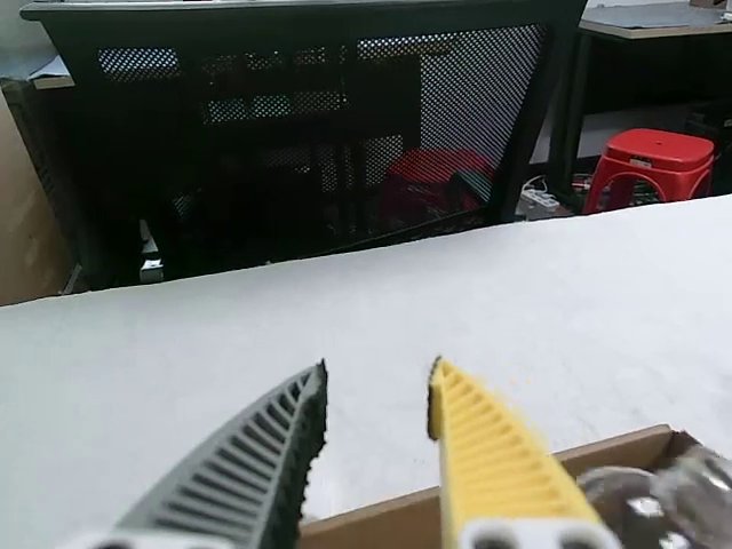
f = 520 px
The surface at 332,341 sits 34.3 cm from the camera.
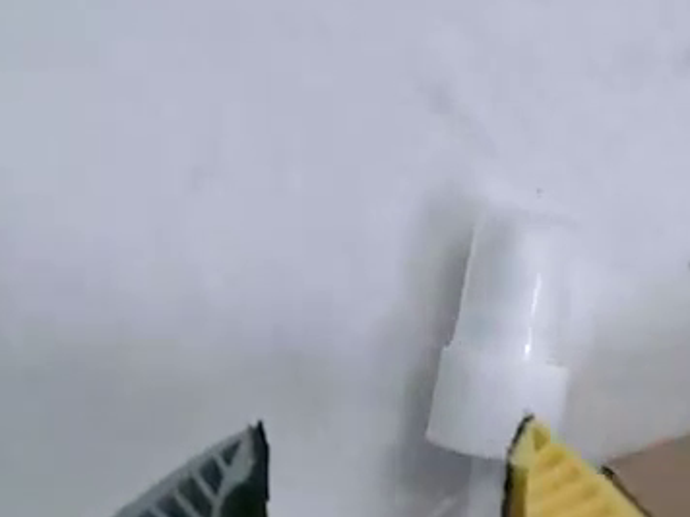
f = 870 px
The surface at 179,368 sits 17.5 cm from the camera.
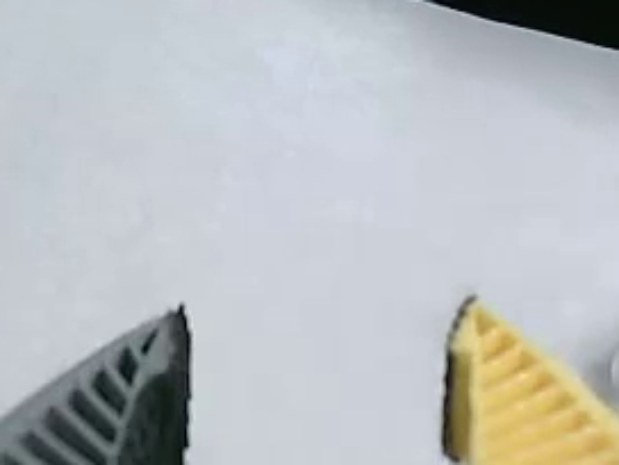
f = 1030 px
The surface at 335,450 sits 27.2 cm from the camera.
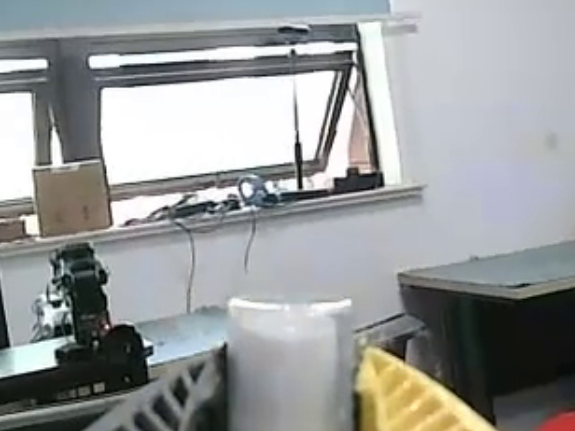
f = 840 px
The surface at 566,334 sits 219.7 cm from the camera.
